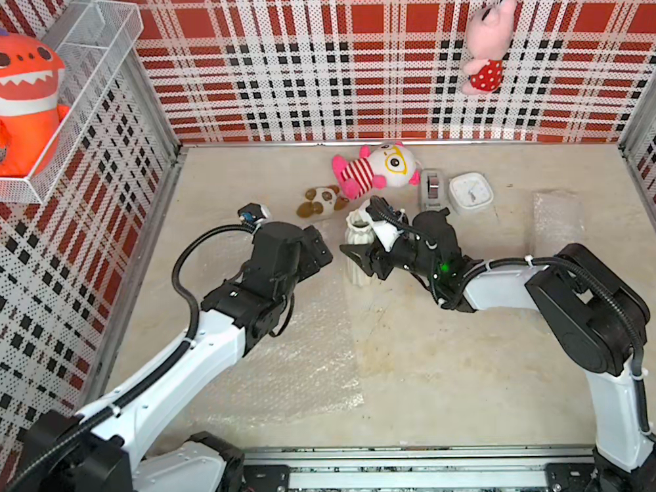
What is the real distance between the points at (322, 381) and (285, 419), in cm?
8.6
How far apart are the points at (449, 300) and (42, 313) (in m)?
0.676
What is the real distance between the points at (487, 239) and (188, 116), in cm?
78.9
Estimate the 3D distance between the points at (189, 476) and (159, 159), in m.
0.859
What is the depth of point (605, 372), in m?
0.532
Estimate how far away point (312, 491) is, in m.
0.762
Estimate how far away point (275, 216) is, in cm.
109.9
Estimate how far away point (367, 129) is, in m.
1.275
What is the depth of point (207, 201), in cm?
113.0
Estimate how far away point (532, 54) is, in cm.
109.1
